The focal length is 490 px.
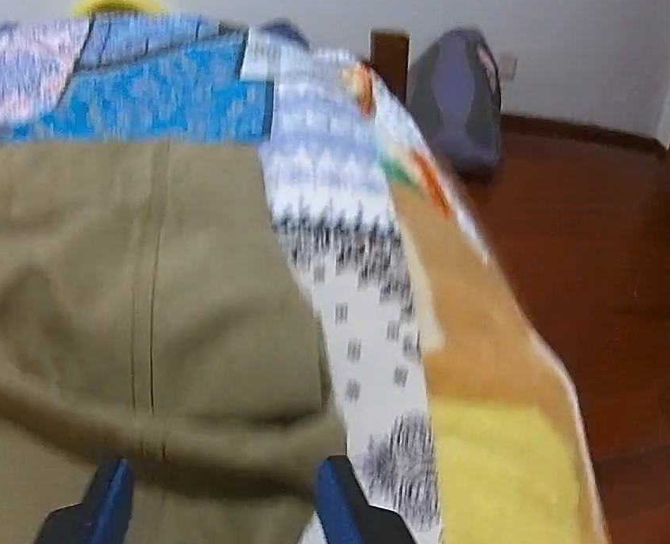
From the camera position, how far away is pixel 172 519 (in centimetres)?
14.2

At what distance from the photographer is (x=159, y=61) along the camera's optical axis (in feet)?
1.730

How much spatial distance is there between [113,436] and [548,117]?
76.74 inches

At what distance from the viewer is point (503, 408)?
0.226 meters

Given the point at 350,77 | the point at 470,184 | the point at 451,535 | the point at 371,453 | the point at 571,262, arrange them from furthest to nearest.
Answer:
the point at 470,184
the point at 571,262
the point at 350,77
the point at 371,453
the point at 451,535

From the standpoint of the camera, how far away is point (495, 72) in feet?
4.646

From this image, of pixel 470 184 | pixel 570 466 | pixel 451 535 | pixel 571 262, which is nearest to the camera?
pixel 451 535

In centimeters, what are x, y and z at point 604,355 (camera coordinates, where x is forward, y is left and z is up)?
(97.9, -62.2, -15.7)

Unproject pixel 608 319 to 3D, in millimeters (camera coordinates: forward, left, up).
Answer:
(1058, -676, -84)

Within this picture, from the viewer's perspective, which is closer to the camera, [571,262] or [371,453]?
[371,453]

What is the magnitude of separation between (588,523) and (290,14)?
4.881 feet

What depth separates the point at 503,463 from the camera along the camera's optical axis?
0.647 feet

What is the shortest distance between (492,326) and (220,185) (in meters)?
0.180

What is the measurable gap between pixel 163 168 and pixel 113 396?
17.6 centimetres

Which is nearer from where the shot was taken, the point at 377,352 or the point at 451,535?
the point at 451,535

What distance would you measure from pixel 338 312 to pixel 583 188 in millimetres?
1546

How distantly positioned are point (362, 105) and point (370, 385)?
0.396 meters

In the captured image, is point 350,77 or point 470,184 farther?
point 470,184

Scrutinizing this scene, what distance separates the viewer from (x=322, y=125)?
15.30 inches

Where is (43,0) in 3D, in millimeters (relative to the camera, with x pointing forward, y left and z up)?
(1126, 803, 880)

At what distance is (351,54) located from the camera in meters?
1.472

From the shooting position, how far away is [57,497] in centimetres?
13.6

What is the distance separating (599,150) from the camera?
5.709ft
